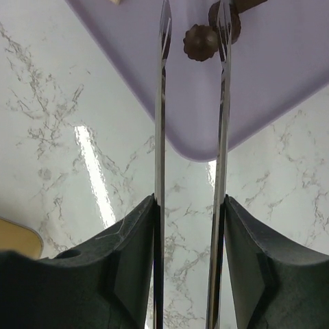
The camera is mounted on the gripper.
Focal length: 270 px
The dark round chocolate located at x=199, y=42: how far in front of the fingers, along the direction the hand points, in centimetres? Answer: The dark round chocolate located at x=199, y=42 is 14.2 centimetres ahead.
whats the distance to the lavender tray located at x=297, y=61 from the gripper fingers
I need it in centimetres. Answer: approx 18.3 centimetres
